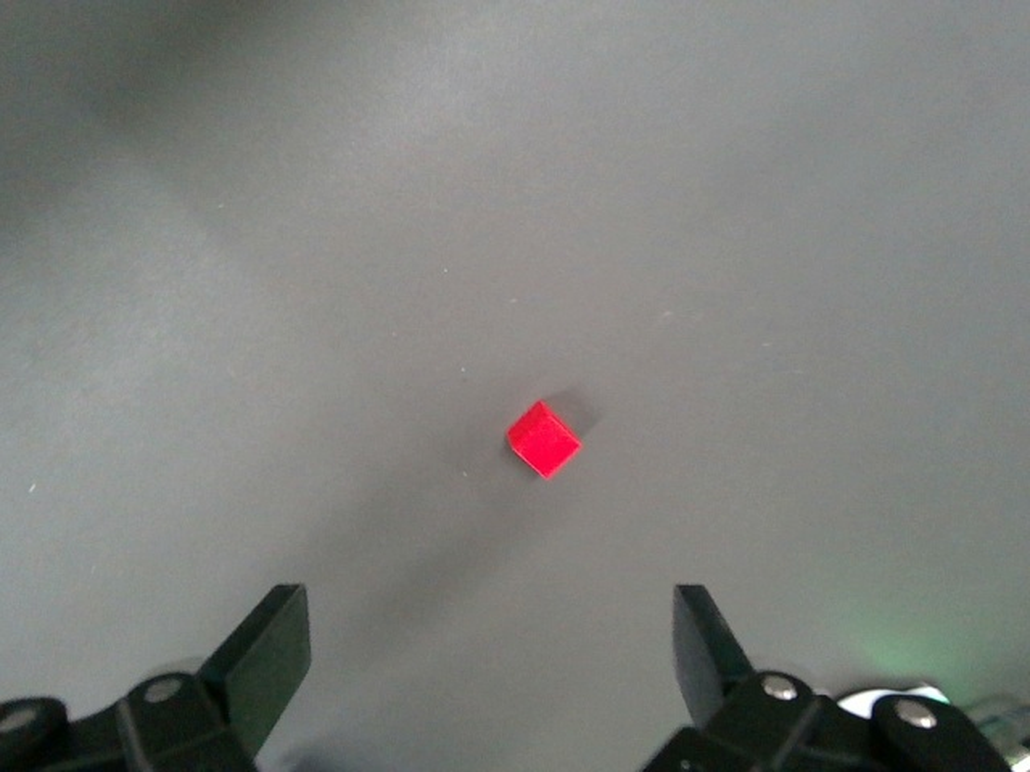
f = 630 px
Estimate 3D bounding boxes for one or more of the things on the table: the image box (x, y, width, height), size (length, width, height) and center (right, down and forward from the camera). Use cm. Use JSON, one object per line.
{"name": "red cube", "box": [507, 400, 74, 79], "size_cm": [3.9, 3.7, 3.5], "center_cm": [1.9, 3.6, 45.4]}

